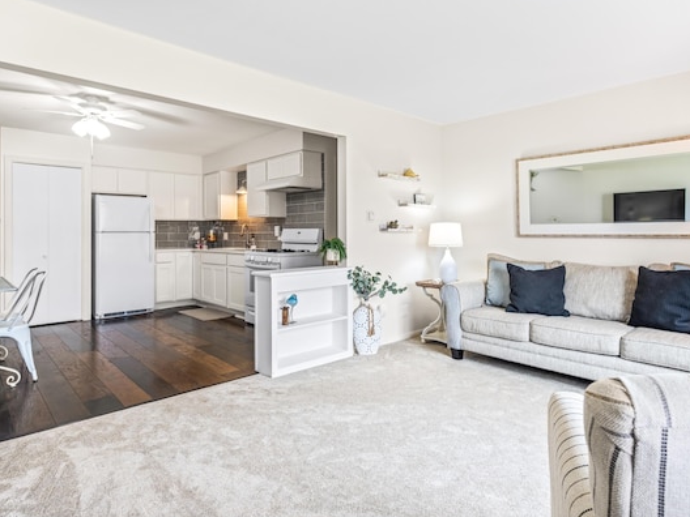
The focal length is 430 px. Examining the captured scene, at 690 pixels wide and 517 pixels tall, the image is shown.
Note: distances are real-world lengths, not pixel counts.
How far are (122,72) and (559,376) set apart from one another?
3.92m

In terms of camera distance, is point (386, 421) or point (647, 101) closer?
point (386, 421)

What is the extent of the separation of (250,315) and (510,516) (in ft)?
13.4

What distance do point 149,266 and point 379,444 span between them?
4.92 meters

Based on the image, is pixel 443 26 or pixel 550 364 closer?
pixel 443 26

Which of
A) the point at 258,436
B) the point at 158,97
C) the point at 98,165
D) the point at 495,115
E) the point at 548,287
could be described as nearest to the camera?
the point at 258,436

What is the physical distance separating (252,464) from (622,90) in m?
4.17

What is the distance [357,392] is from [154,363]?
190cm

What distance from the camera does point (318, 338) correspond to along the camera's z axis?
4.14 m

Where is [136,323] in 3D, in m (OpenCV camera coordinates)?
(-2.70, 0.84, 5.54)

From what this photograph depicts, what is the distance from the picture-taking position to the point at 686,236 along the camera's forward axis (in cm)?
356

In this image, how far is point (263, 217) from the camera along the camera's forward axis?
6101mm

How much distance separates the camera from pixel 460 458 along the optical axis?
2.26m

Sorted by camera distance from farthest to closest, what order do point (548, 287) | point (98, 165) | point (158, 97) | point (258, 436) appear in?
point (98, 165)
point (548, 287)
point (158, 97)
point (258, 436)

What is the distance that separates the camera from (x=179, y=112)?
174 inches

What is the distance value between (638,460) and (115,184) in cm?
666

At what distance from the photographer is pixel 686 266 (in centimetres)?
333

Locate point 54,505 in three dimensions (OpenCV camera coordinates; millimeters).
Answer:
(-1258, 1071, 1827)

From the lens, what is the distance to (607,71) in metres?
3.56

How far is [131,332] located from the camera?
16.4 feet

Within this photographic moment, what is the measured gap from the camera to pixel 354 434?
252 cm

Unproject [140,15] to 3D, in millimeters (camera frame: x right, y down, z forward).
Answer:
(-1220, -1450, 2572)

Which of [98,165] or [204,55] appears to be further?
[98,165]
